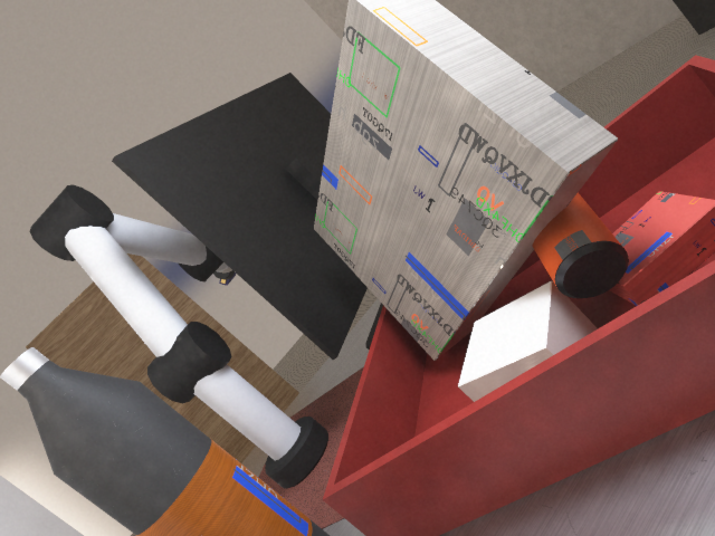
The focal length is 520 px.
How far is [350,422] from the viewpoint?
45.6 centimetres

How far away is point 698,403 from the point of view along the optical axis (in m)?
0.288

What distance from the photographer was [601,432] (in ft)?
1.019

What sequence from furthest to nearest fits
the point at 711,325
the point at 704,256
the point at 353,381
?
the point at 353,381 > the point at 704,256 > the point at 711,325

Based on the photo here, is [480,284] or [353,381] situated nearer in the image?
[480,284]

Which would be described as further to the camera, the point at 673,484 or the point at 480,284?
the point at 480,284

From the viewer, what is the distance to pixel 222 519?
399mm

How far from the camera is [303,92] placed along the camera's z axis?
969mm

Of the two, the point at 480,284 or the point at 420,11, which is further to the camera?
the point at 480,284

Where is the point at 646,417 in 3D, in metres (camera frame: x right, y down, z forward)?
(0.167, 0.086, 0.299)

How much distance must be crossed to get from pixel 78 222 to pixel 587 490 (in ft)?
2.035

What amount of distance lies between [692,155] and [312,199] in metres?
0.472

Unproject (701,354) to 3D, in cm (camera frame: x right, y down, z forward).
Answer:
(18.2, 4.6, 27.5)

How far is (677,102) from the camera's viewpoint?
1.571ft

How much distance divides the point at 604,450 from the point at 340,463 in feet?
0.643

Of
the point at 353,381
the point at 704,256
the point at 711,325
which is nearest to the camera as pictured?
the point at 711,325

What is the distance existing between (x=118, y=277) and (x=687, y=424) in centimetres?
59.3

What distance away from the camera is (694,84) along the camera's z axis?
0.470m

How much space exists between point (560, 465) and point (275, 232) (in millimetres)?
436

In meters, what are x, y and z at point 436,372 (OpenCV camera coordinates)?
(0.086, 0.114, 0.568)

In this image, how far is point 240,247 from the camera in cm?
59.5

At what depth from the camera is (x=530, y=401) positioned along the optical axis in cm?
31.1

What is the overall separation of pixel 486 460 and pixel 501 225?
0.164 m
